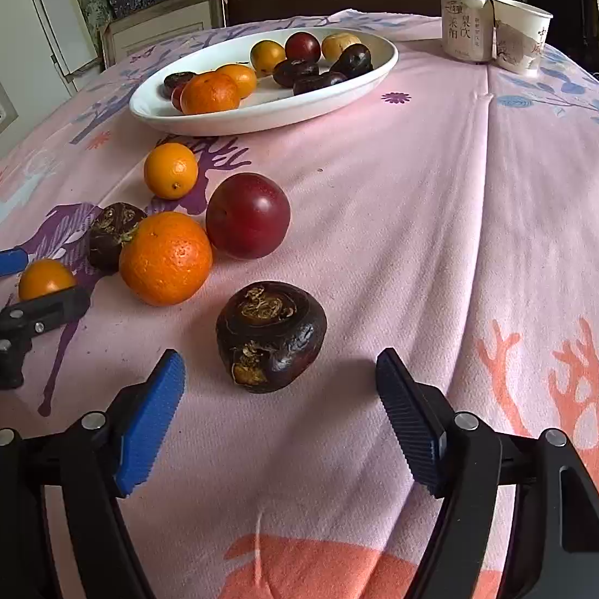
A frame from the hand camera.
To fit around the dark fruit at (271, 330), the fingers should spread 1.6 inches.
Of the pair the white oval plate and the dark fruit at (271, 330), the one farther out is the white oval plate.
